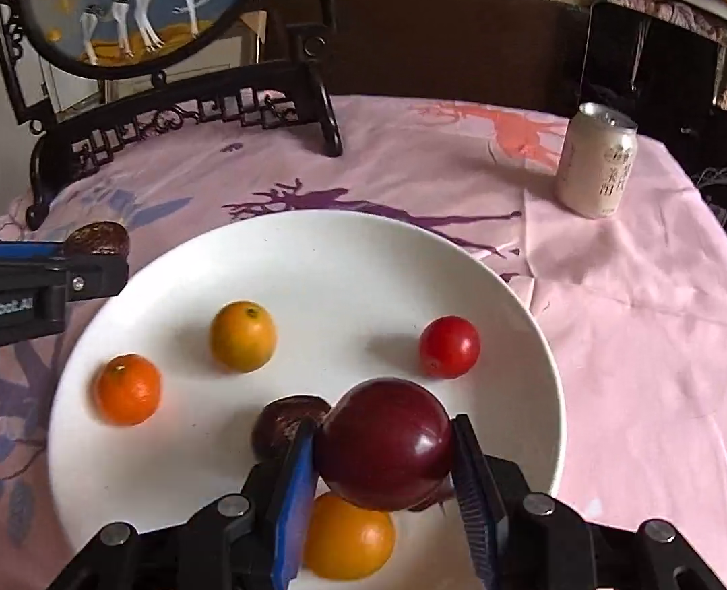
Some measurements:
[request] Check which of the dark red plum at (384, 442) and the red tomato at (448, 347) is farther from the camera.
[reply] The red tomato.
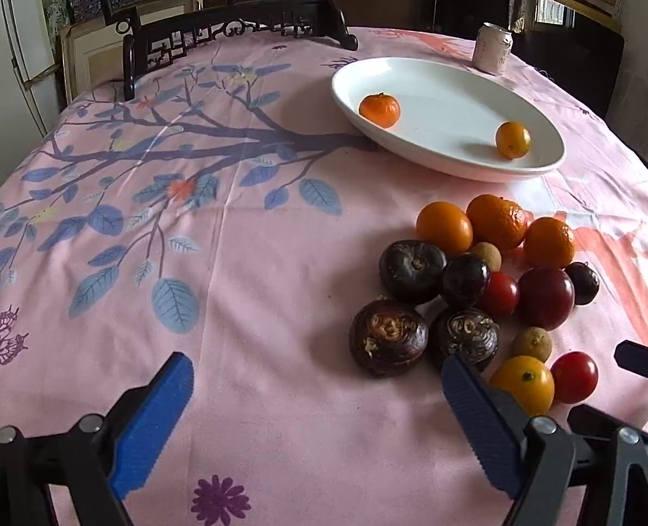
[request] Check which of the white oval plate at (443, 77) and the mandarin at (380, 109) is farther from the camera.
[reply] The white oval plate.
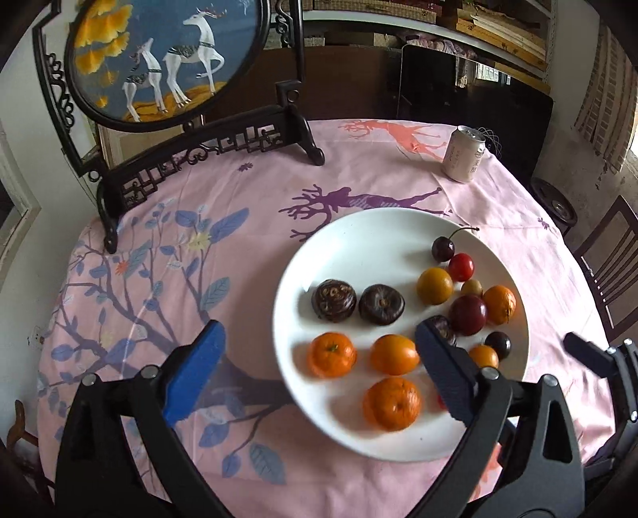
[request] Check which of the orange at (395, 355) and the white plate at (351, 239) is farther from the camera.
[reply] The white plate.
